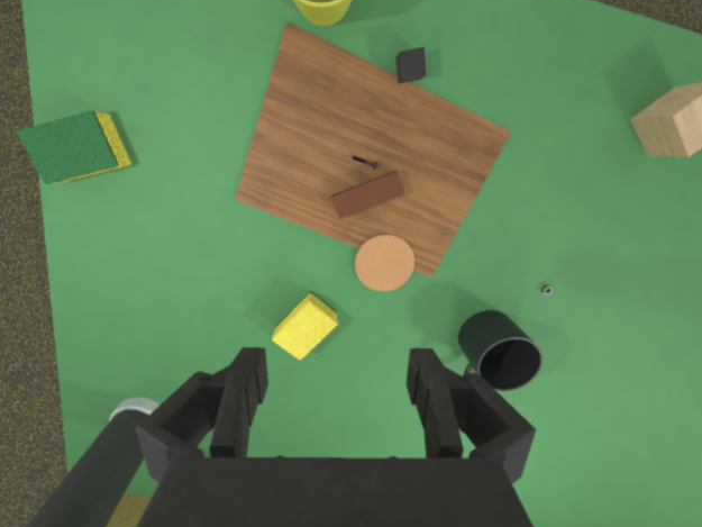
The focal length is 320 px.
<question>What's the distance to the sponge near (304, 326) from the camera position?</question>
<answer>Roughly 46.7 cm.</answer>
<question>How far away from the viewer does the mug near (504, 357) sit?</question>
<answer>Roughly 52.8 cm.</answer>
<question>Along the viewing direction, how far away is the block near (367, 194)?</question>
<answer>Roughly 42.5 cm.</answer>
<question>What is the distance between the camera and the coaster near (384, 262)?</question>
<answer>Roughly 47.3 cm.</answer>
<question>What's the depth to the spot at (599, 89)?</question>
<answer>Roughly 41.7 cm.</answer>
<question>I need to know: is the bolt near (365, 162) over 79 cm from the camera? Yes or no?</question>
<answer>No.</answer>
